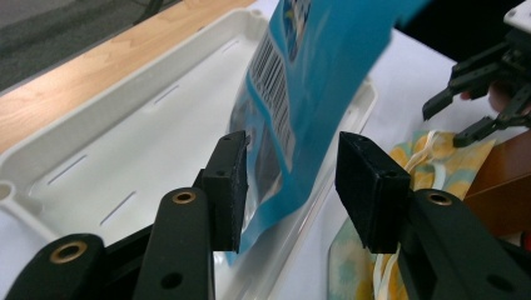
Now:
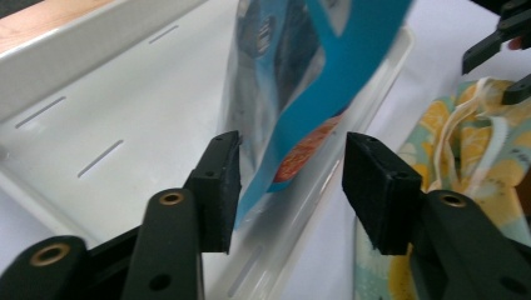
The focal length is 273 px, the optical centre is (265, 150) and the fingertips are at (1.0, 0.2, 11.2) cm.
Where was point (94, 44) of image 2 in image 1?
[111, 110]
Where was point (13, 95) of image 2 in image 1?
[45, 156]
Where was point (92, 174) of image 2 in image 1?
[111, 222]
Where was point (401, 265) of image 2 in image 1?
[365, 290]
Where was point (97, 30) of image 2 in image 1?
[113, 99]
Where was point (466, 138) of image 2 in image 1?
[416, 182]
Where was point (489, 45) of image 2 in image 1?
[443, 98]
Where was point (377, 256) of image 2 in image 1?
[346, 284]
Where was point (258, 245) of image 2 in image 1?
[248, 278]
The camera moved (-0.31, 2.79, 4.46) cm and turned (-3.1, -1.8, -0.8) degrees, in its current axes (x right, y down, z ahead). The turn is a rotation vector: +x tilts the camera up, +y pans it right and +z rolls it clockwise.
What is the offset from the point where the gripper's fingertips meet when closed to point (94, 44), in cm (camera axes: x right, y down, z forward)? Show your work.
Match in image 1: (111, 110)
Lens distortion: small
With the camera's turn undone = (111, 110) rotated by (3.1, 1.8, 0.8) degrees = (121, 94)
Parallax in y = 94 - 44 = 50 px
Pixels from centre = 94 - 150 = -56 px
Depth = (focal length × move down - pixels from centre × move ahead) / parallax = (273 × 2.79 - (-56) × 4.46) / 50 = (761.67 - (-249.76)) / 50 = 1011.43 / 50 = 20.2 cm
Right of the camera ≈ -12.8 cm
Down from the camera ≈ -7.9 cm
From the fingertips = (right, down, depth) - fingertips = (-12.8, -7.9, 20.2) - (1.0, 0.2, 11.2) = (-13.8, -8.1, 9.0) cm
Would the fingertips close on that exact spot? no
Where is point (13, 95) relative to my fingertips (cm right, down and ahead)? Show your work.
Match in image 1: (45, 156)
Lens distortion: small
With the camera's turn undone = (45, 156) rotated by (3.1, 1.8, 0.8) degrees = (59, 138)
Parallax in x = 59 - 13 = 46 px
Pixels from centre = 59 - 265 = -206 px
Depth = (focal length × move right - pixels from centre × move ahead) / parallax = (273 × (-0.31) - (-206) × 4.46) / 46 = (-84.63 - (-918.76)) / 46 = 834.13 / 46 = 18.1 cm
Right of the camera ≈ -16.9 cm
Down from the camera ≈ -3.7 cm
From the fingertips = (right, down, depth) - fingertips = (-16.9, -3.7, 18.1) - (1.0, 0.2, 11.2) = (-17.9, -3.9, 6.9) cm
Would the fingertips close on that exact spot? no
